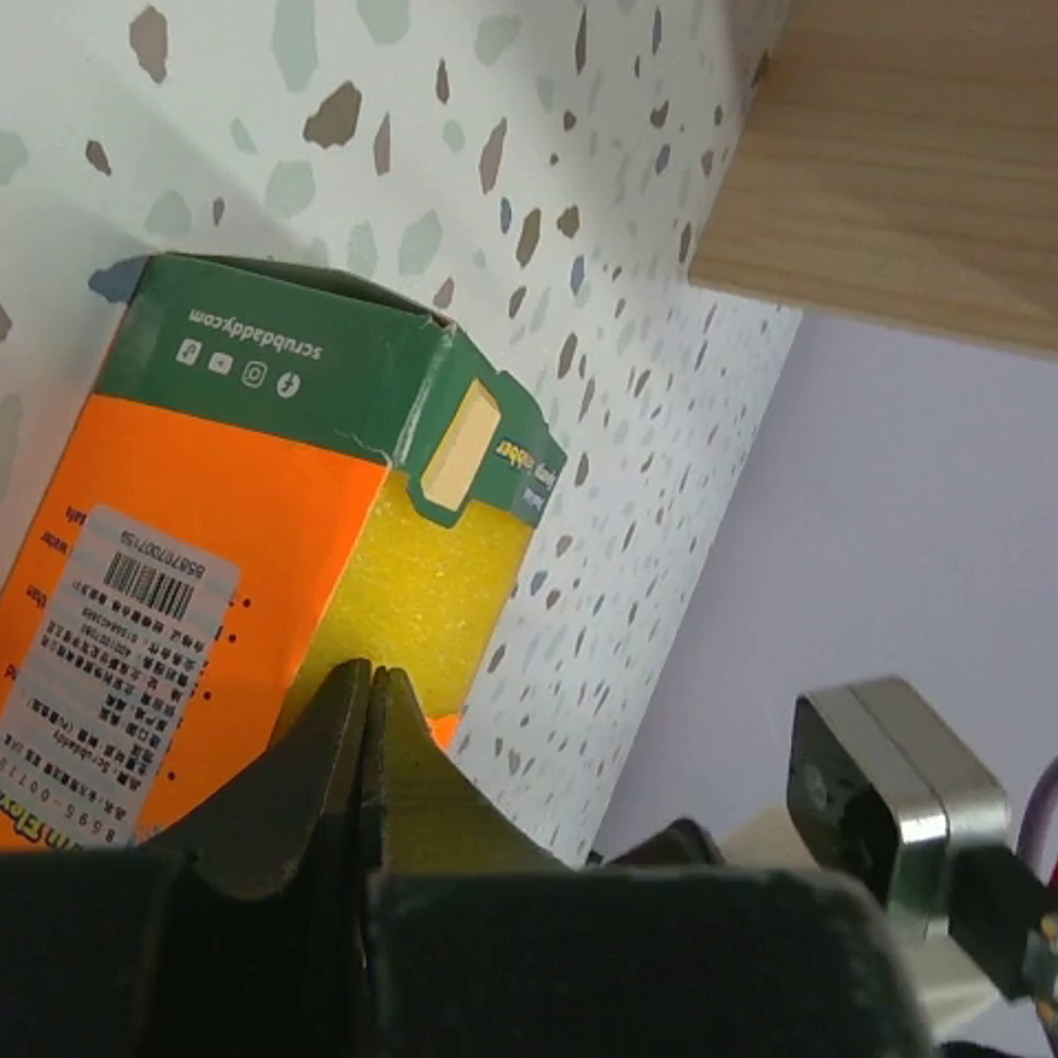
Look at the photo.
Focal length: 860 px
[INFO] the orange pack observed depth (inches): 5.2
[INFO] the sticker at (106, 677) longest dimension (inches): 2.0
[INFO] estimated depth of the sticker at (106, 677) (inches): 5.5
